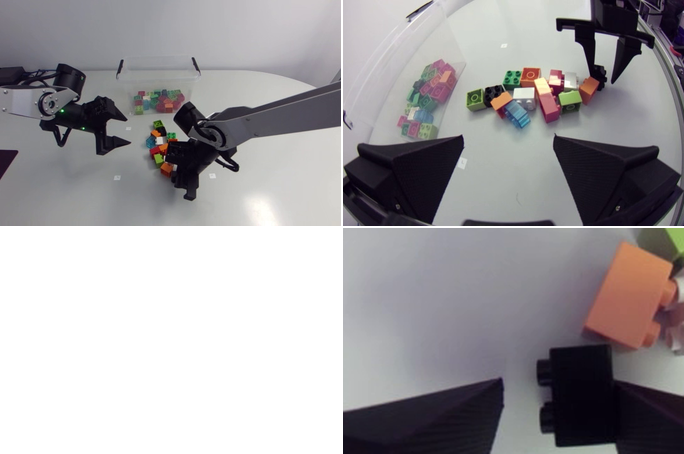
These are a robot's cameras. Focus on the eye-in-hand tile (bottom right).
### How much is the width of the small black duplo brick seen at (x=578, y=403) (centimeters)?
2.0 centimeters

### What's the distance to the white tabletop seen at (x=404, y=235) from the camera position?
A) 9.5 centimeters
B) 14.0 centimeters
B

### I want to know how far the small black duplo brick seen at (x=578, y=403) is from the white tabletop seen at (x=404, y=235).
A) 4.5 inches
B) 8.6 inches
A

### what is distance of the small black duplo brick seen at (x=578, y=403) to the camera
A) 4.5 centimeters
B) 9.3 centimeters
B

